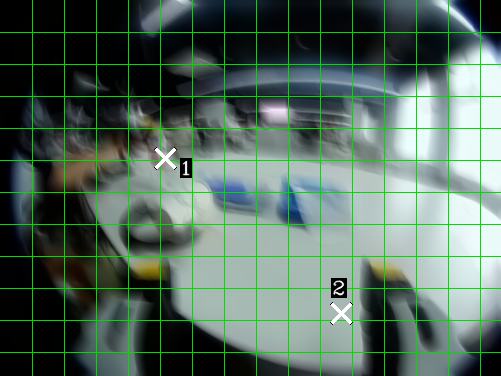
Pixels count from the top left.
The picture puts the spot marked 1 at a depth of 16.5 inches.
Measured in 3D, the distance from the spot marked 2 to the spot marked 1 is 20.5 inches.
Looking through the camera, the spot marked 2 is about 4.7 inches away.
